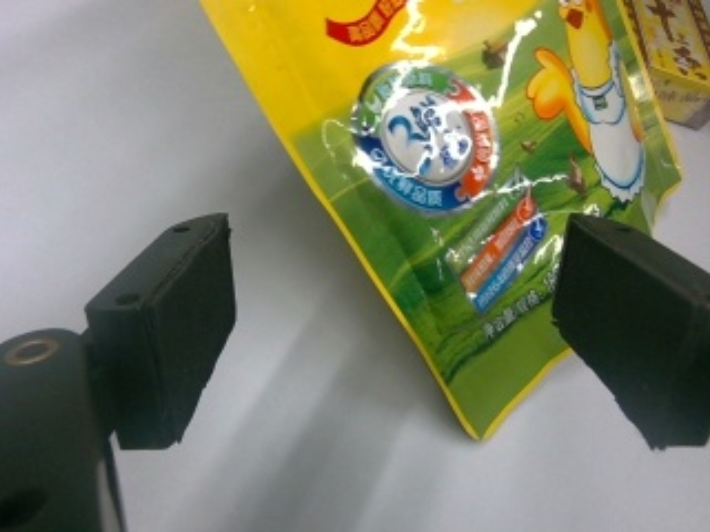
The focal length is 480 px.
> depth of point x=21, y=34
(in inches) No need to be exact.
It's about 7 inches away.
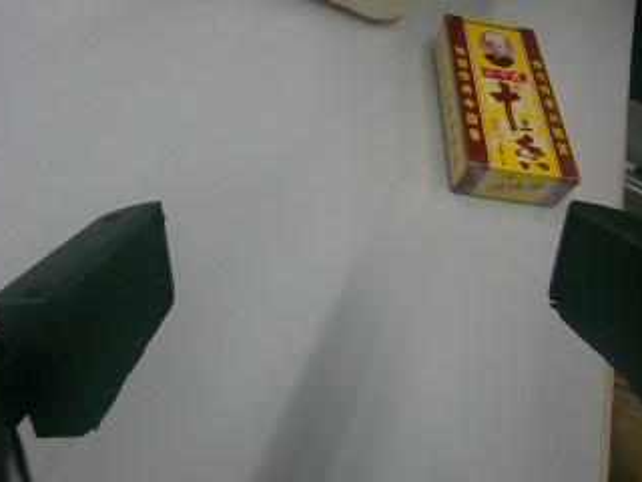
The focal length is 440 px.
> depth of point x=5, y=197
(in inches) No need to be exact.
It's about 7 inches away.
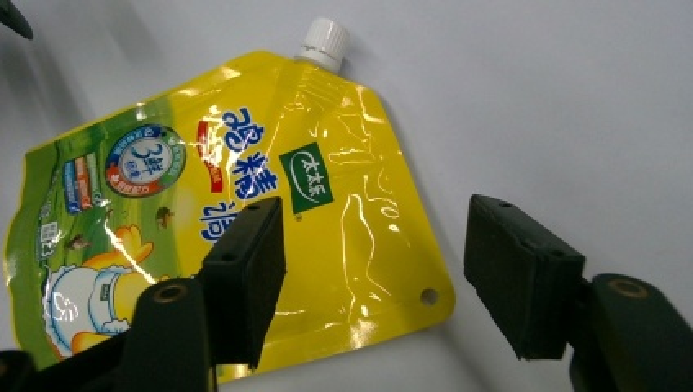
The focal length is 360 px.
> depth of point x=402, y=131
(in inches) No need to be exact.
It's about 7 inches away.
